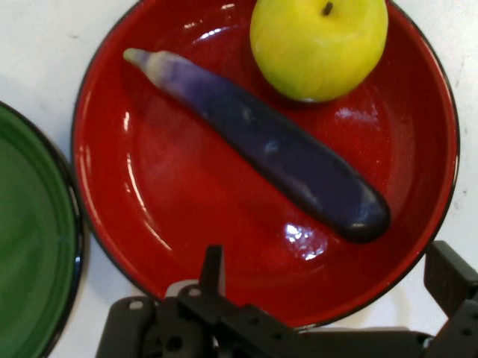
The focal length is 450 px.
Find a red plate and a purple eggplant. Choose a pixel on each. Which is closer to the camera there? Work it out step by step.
Red plate: pixel (187, 217), depth ~ 31.3 cm
Purple eggplant: pixel (276, 149), depth ~ 28.4 cm
Comparison: 28.4 < 31.3
Closer to the camera: purple eggplant
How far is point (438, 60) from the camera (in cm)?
28.8
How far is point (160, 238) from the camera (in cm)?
31.0
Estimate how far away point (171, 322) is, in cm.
11.9
